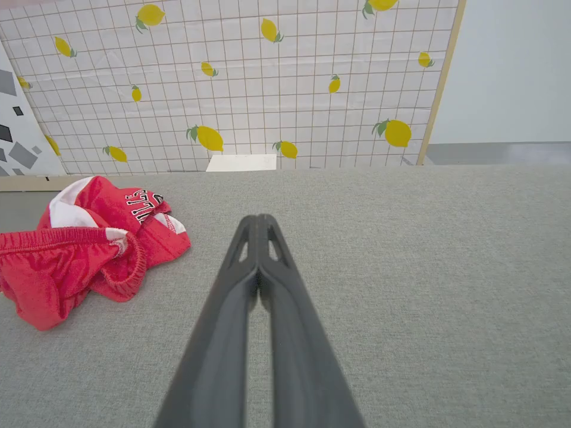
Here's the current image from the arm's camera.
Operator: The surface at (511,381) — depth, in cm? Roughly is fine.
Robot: Around 21cm
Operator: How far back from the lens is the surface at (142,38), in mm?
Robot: Around 735mm
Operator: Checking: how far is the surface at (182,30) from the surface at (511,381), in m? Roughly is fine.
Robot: Around 0.91m
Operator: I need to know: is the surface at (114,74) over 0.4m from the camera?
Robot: Yep
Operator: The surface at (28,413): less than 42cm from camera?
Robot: Yep
